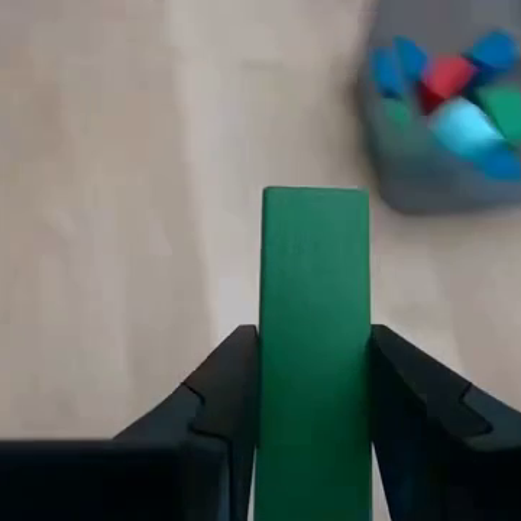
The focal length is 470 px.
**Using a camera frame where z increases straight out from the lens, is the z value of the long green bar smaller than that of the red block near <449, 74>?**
yes

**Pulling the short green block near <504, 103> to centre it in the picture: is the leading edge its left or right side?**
left

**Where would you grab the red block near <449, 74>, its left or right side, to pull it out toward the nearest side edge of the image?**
right

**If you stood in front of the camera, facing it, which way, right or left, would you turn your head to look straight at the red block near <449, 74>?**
left

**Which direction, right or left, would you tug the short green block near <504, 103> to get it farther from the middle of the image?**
right

